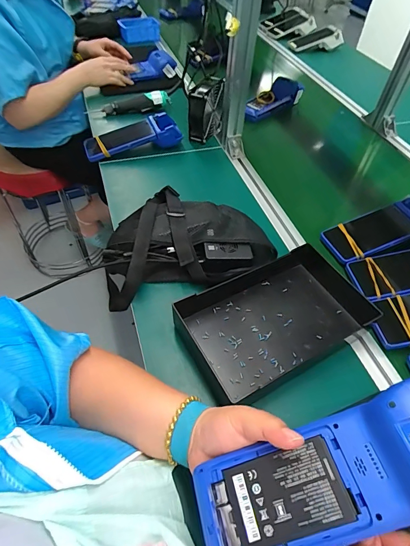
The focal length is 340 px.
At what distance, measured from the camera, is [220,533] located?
0.263 m

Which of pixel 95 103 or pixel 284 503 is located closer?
pixel 284 503

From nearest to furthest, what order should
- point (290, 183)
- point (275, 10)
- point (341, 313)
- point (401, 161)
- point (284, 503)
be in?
point (284, 503), point (341, 313), point (401, 161), point (290, 183), point (275, 10)

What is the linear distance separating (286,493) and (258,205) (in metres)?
0.687

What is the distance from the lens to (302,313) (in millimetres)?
525

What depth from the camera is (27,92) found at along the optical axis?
2.661ft

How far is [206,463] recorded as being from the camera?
0.296 metres

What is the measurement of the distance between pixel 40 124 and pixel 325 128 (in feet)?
2.794

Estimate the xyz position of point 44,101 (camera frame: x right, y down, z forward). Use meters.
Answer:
(-0.413, -0.441, 0.866)

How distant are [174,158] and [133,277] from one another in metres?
0.404

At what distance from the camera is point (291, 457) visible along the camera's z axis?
0.897 ft

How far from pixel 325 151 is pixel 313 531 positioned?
1099 mm

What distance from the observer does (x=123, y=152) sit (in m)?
0.762

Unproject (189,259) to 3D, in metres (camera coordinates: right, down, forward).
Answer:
(-0.025, -0.021, 0.535)

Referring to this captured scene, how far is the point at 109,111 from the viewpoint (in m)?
0.897

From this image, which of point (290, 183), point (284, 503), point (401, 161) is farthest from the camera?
point (290, 183)

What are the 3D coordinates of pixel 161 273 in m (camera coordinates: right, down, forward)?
(-0.071, 0.000, 0.552)

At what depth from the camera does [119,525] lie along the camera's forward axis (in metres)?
0.264

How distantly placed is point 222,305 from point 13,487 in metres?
0.352

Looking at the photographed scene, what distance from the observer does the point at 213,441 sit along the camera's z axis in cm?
30.4

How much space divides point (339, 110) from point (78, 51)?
0.828 meters

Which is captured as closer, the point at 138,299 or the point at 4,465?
the point at 4,465

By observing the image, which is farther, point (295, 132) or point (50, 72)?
point (295, 132)
